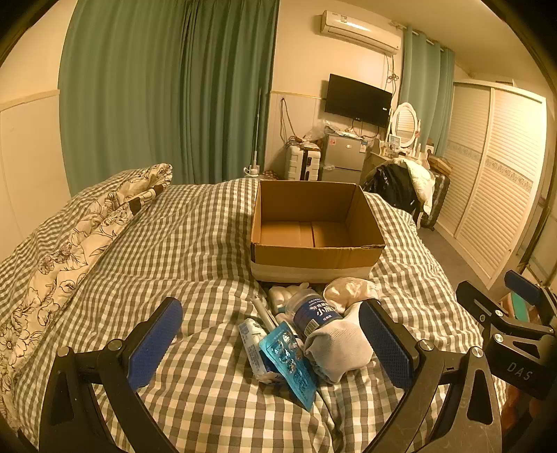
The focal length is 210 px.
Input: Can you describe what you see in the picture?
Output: I see a bedroom where an open box and a pile of small items sit on a checked bedspread, with my gripper arms in front and curtains, a wall-mounted screen and a wardrobe behind.
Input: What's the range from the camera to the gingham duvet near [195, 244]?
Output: 42.1 cm.
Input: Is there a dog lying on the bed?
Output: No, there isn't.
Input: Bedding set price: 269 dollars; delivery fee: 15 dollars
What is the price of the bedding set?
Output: 269 dollars
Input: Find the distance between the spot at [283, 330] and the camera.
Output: 22.0 cm.
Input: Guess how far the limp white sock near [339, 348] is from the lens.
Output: 19.4 cm.
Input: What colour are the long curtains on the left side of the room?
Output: The long curtains are green.
